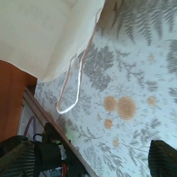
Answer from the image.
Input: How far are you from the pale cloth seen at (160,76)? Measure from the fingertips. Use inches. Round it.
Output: 8 in
